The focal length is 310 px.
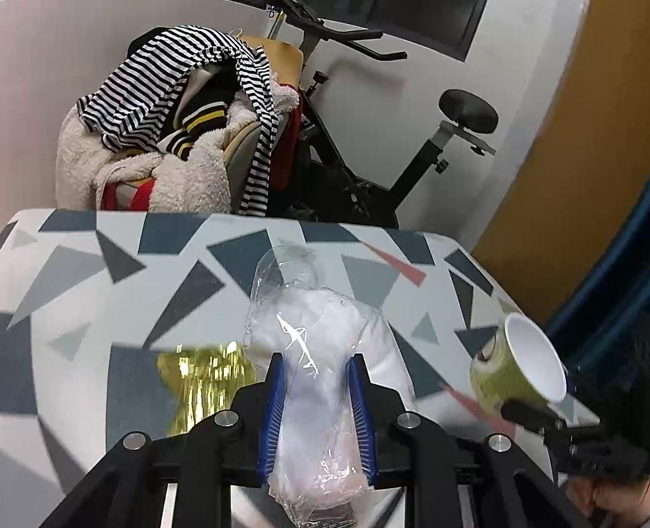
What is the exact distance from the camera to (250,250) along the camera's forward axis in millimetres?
449

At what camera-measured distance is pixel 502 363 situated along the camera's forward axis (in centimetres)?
19.0

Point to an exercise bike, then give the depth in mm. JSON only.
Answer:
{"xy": [412, 177], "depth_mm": 978}

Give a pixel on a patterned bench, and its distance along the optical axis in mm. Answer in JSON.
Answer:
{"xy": [68, 275], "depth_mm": 298}

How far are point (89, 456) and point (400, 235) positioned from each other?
2.055 feet

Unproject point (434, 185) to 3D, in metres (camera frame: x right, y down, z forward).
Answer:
(0.460, -0.332, 1.205)

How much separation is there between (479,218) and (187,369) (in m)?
1.252

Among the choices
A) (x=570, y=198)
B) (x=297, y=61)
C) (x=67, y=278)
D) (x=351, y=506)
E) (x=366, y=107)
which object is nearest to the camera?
(x=351, y=506)

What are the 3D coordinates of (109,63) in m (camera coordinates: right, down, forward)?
(-0.655, -0.640, 0.622)

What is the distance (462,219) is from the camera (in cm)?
121.4

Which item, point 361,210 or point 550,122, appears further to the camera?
point 361,210

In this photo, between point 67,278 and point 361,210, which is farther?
point 361,210

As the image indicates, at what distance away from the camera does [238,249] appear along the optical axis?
1.454 ft

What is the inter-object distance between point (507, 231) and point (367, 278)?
414mm

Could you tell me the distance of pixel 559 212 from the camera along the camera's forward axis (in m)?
0.549

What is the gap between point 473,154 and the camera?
1.076m

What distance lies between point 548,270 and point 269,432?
2.579ft

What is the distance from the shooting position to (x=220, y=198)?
586 millimetres

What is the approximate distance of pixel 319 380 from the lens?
0.114 m
